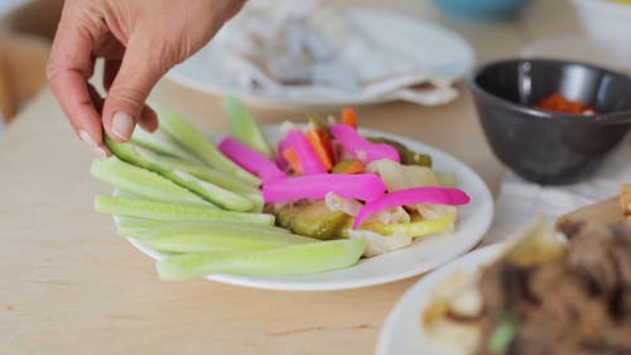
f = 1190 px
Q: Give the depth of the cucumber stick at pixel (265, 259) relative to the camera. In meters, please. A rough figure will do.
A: About 0.66 meters.
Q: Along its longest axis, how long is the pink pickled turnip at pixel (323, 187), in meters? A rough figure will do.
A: About 0.07 meters.
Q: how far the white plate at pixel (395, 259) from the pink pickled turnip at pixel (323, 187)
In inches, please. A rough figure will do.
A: About 3 inches.
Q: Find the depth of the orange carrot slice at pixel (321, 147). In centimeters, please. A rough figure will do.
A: About 77 centimeters.
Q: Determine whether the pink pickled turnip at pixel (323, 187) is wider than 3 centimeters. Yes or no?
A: No.
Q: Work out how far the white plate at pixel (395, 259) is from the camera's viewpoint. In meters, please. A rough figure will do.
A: About 0.69 meters.
